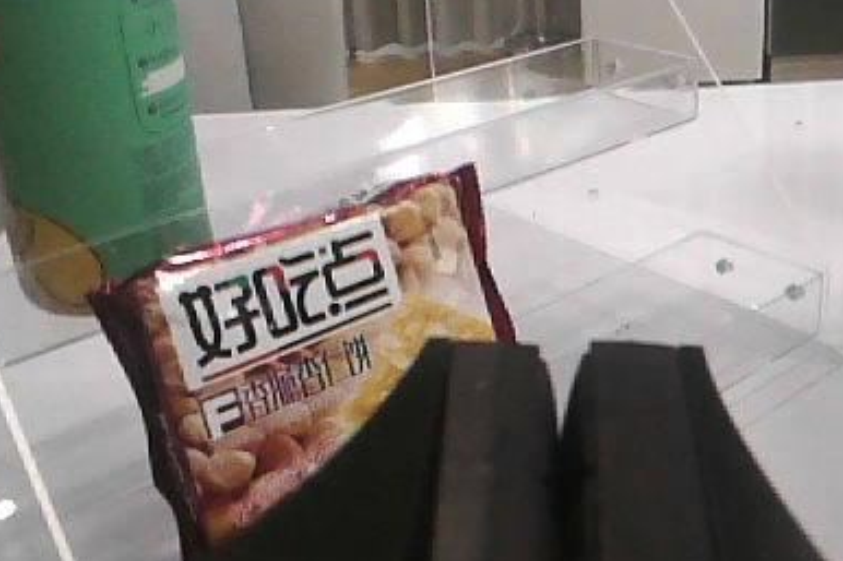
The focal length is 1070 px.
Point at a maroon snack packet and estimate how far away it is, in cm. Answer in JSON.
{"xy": [260, 343], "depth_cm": 34.8}
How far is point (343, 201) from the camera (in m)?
0.394
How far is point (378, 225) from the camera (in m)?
0.380
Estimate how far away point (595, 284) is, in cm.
59.8
